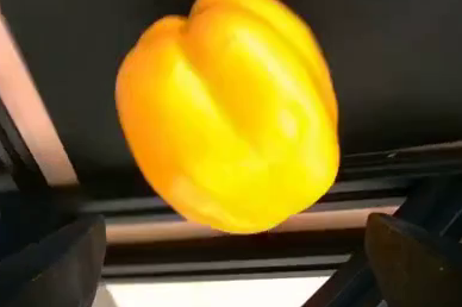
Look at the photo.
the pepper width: 3.2 in
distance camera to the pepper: 5.1 in
